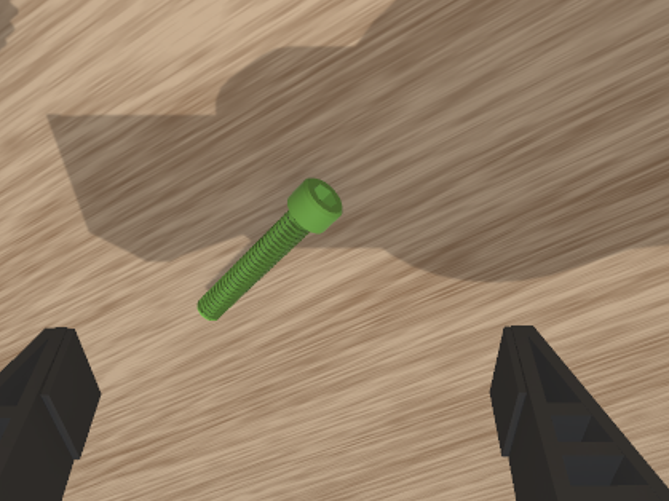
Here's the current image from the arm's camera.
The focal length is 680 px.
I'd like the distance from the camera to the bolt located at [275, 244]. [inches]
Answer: 5.2
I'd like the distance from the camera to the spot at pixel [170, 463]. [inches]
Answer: 7.8
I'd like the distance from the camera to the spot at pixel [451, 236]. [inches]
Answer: 5.5
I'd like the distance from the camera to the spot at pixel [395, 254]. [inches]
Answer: 5.6
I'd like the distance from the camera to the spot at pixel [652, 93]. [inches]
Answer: 4.6
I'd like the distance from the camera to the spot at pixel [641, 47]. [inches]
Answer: 4.4
